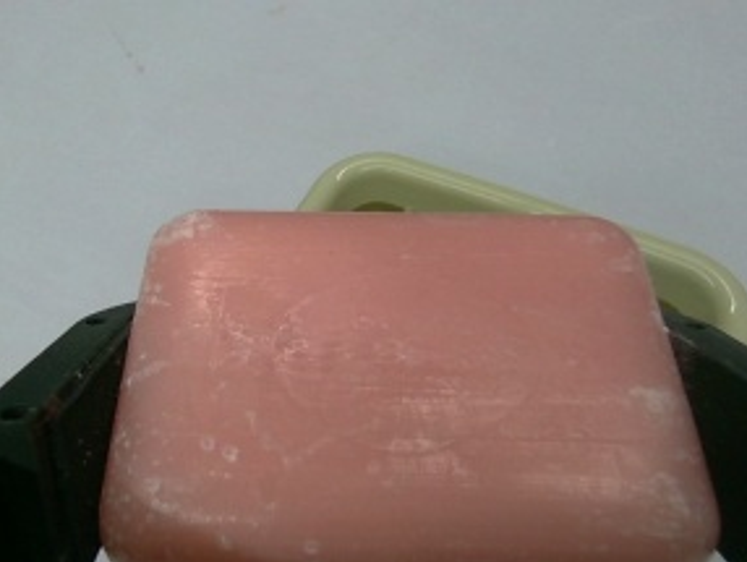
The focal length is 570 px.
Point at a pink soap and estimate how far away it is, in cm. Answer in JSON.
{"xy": [403, 414], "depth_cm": 6.7}
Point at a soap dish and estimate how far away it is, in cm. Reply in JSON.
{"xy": [380, 181], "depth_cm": 17.3}
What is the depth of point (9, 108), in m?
0.256
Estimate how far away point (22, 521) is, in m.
0.064
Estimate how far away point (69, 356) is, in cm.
7.5
